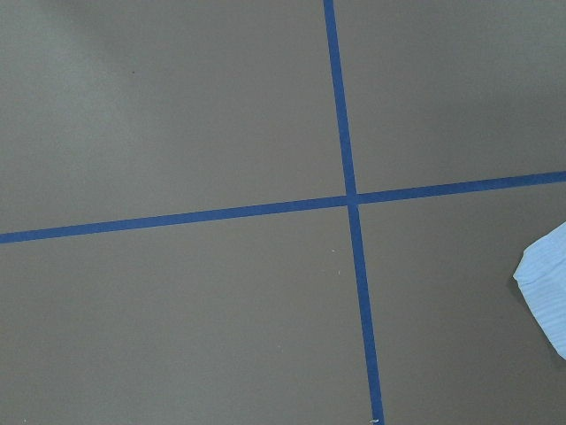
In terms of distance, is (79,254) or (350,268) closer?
(350,268)

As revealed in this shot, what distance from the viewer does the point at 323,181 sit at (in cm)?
40.0

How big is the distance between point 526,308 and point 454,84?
0.722 feet

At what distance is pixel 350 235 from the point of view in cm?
39.3

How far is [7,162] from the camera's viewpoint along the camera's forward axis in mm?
432

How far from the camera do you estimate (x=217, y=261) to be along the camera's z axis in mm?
402

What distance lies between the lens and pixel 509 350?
0.370 meters

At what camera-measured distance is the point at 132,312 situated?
404 millimetres

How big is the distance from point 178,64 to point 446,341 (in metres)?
0.378

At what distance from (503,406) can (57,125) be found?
513 mm

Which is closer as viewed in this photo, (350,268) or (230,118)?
(350,268)

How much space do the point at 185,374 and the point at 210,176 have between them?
0.192 metres

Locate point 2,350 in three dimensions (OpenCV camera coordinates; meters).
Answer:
(-0.283, 0.136, 0.411)

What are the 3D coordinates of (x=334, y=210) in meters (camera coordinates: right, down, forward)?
(0.049, -0.005, 0.396)

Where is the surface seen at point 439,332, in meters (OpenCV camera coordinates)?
(0.142, 0.108, 0.377)

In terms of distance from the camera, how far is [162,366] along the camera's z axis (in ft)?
1.299

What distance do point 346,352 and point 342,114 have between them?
228 mm

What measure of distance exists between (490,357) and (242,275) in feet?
0.782

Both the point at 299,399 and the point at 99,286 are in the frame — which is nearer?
the point at 299,399

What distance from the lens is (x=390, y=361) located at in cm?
37.8

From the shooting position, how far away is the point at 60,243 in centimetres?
41.7
